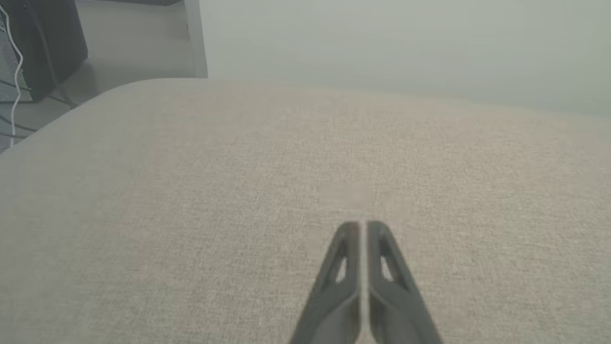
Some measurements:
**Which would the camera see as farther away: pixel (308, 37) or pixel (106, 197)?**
pixel (308, 37)

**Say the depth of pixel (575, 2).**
60.0 cm

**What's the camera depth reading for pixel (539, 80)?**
68.2 cm

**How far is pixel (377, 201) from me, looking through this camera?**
27.6 cm

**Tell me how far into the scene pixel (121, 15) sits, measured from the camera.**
251.6 cm

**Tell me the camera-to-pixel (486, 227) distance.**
25.0 cm

